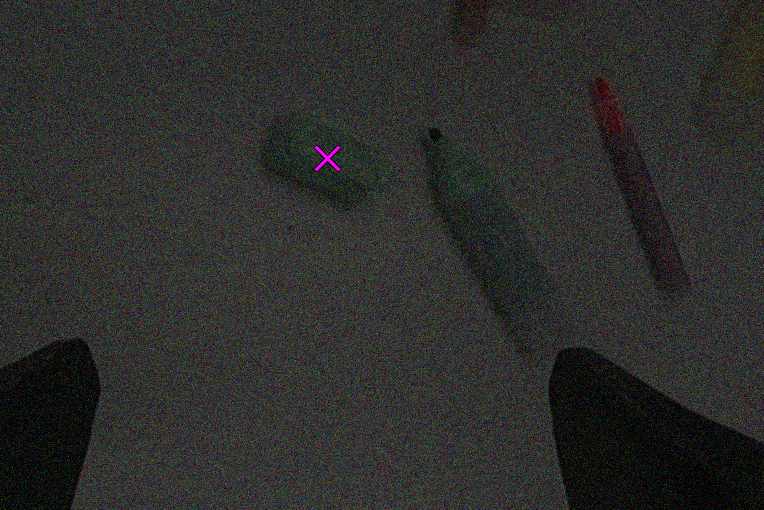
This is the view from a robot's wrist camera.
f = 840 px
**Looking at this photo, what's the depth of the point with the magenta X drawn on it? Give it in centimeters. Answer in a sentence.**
The camera is 31.5 cm from the point with the magenta X drawn on it.

